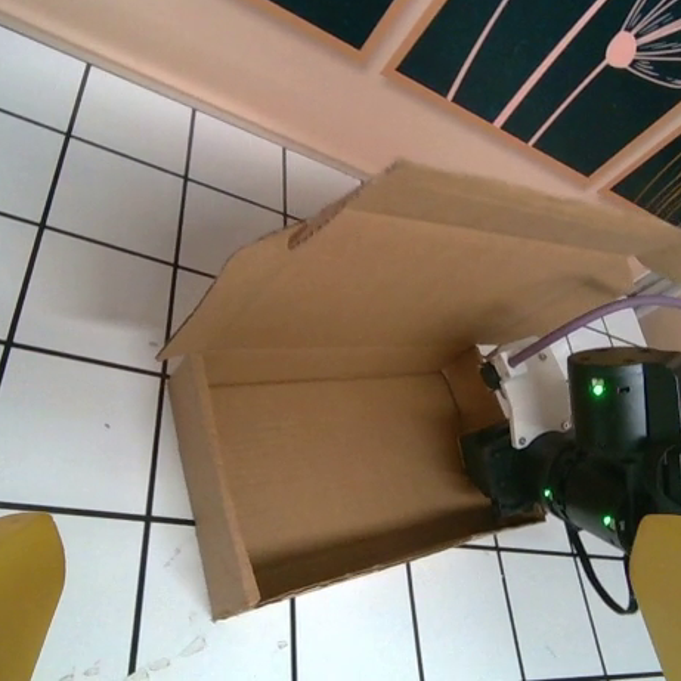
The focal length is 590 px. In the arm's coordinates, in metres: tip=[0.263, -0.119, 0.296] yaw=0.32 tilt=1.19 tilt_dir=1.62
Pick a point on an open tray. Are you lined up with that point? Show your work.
Open tray: at (341, 460)
Where the gripper would land if lowered straight down: below the image
Gap right in the image ~ 0.179 m
Gap up in the image ~ 0.164 m
Image right, in the arm's axes = (cos(yaw), sin(yaw)) = (cos(0.32), sin(0.32)) = (0.949, 0.315)
Image up, in the arm's axes = (-sin(yaw), cos(yaw)) = (-0.315, 0.949)
Move = gap right * image right + gap up * image up = 0.179 * (0.949, 0.315) + 0.164 * (-0.315, 0.949) = (0.118, 0.212) m
Goal = tip + move = (0.263, -0.119) + (0.118, 0.212) = (0.381, 0.093) m
Distance to move = sqrt(0.118**2 + 0.212**2) = 0.243 m
Lined up (within 0.02 m)? 0.243 >= 0.02, so no
